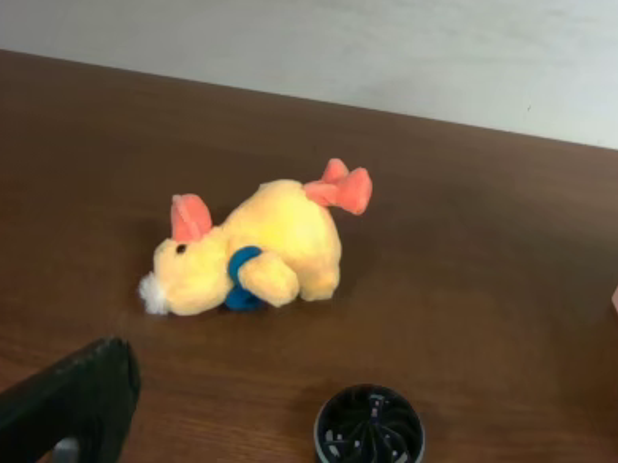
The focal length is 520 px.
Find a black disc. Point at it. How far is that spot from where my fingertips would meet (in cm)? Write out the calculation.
Where the fingertips would meet: pixel (379, 361), depth ~ 9.5 cm
Black disc: pixel (370, 428), depth ~ 23.7 cm
Ahead = object depth - fingertip depth = 23.7 - 9.5 = 14.2 cm
Right of the fingertips ~ -0.6 cm
Down from the fingertips ~ 8.2 cm
Total distance = sqrt(ahead**2 + right**2 + down**2) = sqrt(14.2**2 + (-0.6)**2 + 8.2**2) = 16.4 cm
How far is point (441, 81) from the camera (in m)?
0.595
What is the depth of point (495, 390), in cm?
29.6
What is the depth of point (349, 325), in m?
0.323
